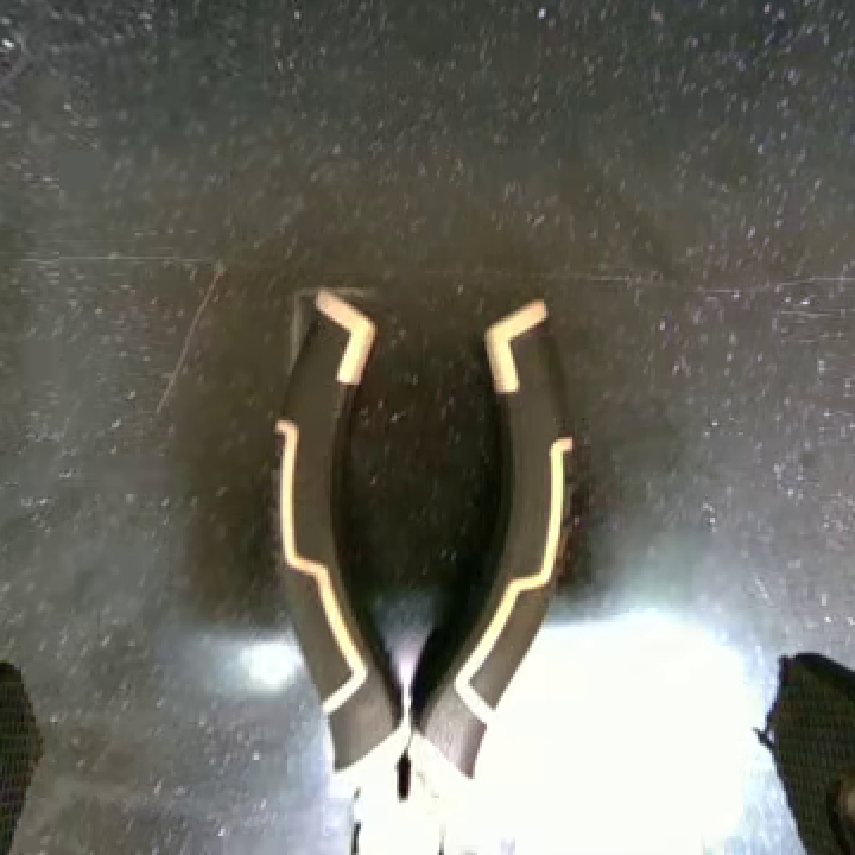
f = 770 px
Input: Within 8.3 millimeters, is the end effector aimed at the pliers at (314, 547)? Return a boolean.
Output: false
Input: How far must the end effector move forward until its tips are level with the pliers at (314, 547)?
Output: 4.8 centimeters from the fingertips.
